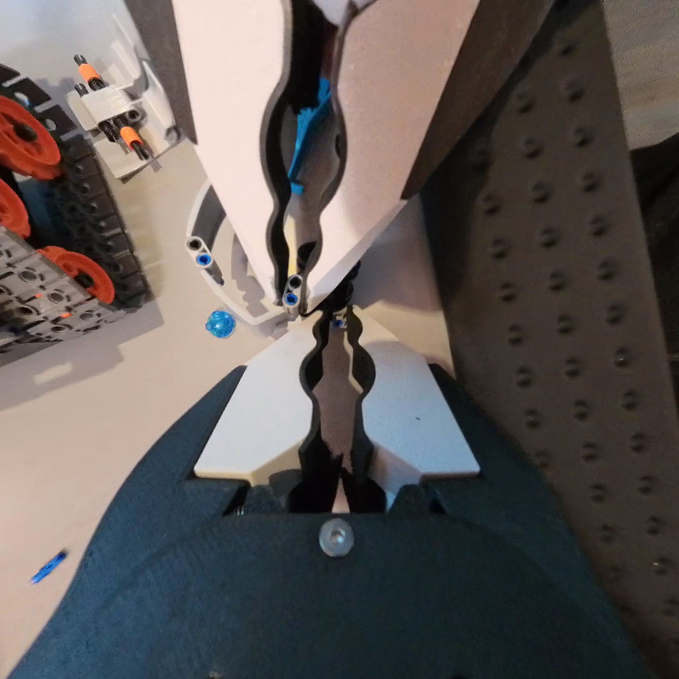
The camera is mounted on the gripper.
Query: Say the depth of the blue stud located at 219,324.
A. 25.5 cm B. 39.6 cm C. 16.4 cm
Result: C. 16.4 cm
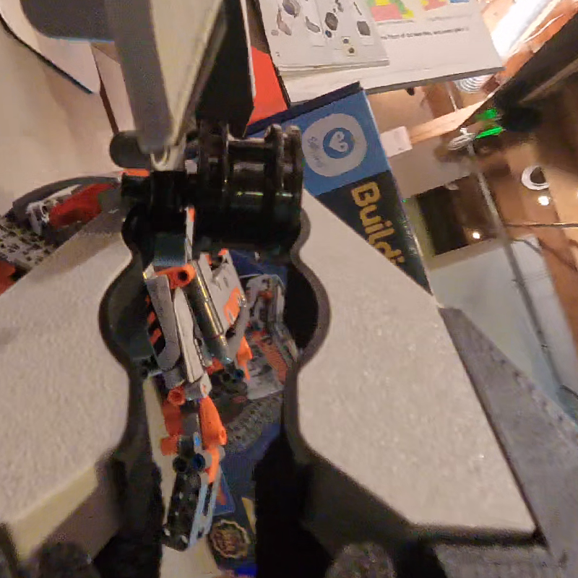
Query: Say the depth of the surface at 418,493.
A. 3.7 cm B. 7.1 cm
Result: B. 7.1 cm
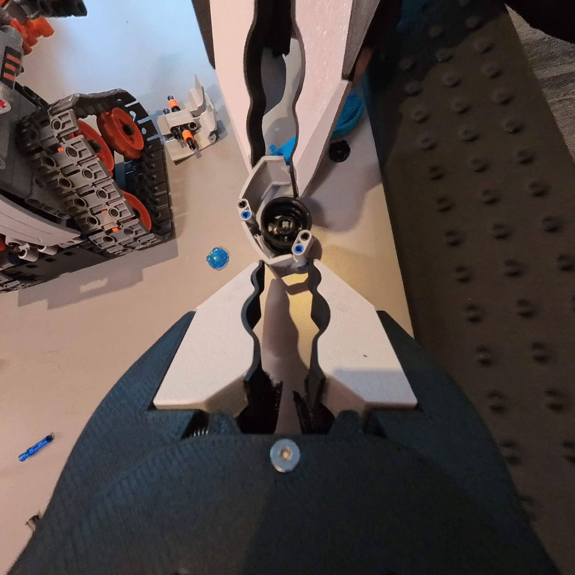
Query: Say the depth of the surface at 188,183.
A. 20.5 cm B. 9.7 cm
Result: A. 20.5 cm
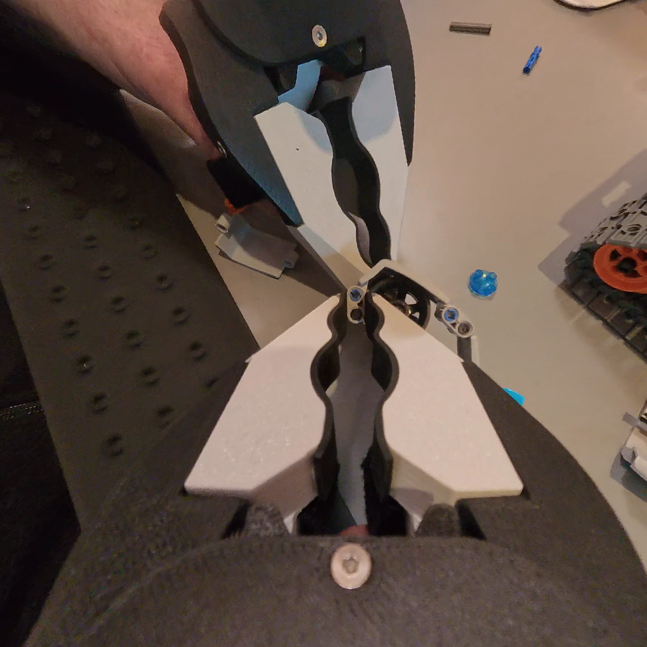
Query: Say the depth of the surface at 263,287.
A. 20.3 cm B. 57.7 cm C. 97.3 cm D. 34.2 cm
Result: A. 20.3 cm
